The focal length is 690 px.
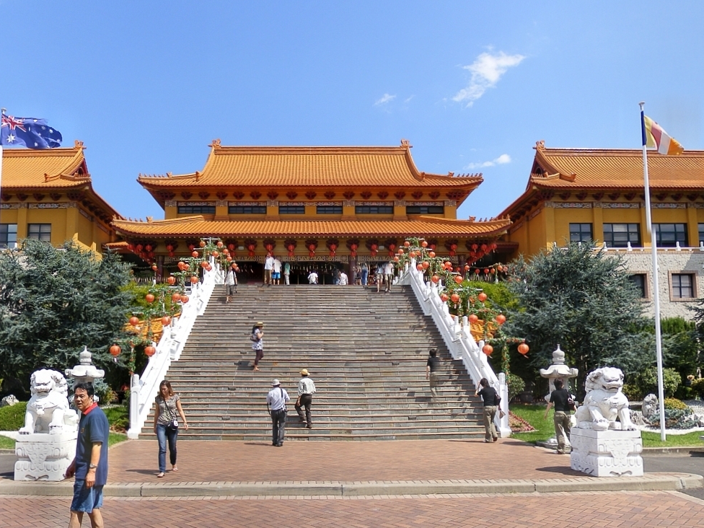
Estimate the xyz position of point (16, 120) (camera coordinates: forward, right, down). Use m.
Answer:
(17.05, -8.56, -3.67)

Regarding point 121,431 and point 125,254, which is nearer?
point 121,431

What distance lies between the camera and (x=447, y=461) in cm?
1228

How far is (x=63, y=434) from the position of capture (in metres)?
9.84

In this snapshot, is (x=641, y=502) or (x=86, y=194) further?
(x=86, y=194)

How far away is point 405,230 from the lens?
1345 inches

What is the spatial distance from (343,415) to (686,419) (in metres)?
9.18

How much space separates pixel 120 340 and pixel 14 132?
24.6 feet

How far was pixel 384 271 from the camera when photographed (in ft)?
99.9

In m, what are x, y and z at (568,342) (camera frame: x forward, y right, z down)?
(22.26, 6.83, 2.49)

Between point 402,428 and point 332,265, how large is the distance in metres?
19.6

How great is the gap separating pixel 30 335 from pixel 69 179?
14.6m

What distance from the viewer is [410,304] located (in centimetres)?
2505

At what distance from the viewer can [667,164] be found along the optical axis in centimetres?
3861

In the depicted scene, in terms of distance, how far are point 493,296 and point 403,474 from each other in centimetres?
1796

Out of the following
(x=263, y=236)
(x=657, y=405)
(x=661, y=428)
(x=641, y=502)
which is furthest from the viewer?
(x=263, y=236)

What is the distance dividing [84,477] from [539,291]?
1917 centimetres

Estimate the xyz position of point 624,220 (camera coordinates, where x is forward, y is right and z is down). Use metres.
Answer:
(35.79, 13.80, -2.22)

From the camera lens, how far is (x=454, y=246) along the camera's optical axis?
3488 cm

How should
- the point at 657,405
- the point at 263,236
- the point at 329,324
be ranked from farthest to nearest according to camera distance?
the point at 263,236 > the point at 329,324 > the point at 657,405

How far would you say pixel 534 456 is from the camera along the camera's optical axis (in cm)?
1293

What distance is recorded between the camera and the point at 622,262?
91.9 ft

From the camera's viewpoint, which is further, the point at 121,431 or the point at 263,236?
the point at 263,236
